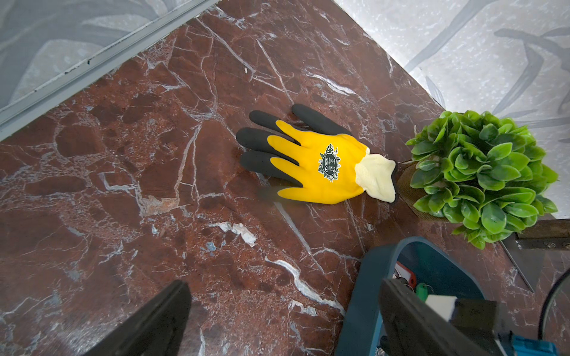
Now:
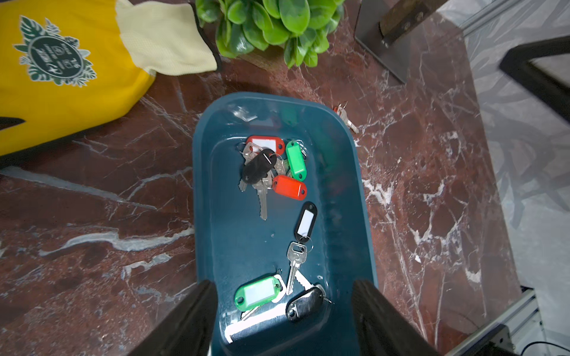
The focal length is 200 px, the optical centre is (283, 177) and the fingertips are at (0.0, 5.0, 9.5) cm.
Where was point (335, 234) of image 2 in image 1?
out of view
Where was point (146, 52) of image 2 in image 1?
[363, 177]
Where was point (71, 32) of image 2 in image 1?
[340, 155]
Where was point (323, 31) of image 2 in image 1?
[502, 235]
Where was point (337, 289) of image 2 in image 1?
out of view
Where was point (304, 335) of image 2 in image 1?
out of view
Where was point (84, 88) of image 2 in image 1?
[331, 183]
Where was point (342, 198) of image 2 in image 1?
out of view
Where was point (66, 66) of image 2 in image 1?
[330, 169]
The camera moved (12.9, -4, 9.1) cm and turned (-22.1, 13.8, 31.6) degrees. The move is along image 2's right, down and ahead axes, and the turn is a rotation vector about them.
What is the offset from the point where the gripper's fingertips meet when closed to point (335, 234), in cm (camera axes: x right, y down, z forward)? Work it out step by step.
In image 1: out of view, so can't triangulate
Depth ≈ 24.2 cm
Right of the camera ≈ 6.2 cm
Down from the camera ≈ 6.5 cm
Offset = (right, down, depth) - fingertips = (6.2, 6.5, 24.2) - (0.0, 5.0, 9.5) = (6.2, 1.5, 14.7) cm
Between the fingers? no
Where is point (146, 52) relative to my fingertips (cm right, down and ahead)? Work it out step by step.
In image 1: (363, 177)
Lens distortion: small
Without the rotation = (363, 177) rotated by (22.1, -13.8, -31.6) degrees = (285, 69)
Shift in x = 285 - 146 = 139 px
Pixels from centre = 285 - 283 = 2 px
Depth = (focal length * move right - pixels from centre * move ahead) / shift = (200 * 12.9 - 2 * 9.1) / 139 = (2580 - 18.2) / 139 = 2561.8 / 139 = 18.4 cm
Right of the camera ≈ -12.7 cm
Down from the camera ≈ -10.7 cm
Offset = (right, down, depth) - fingertips = (-12.7, -10.7, 18.4) - (0.0, 5.0, 9.5) = (-12.7, -15.7, 8.9) cm
Between the fingers? no
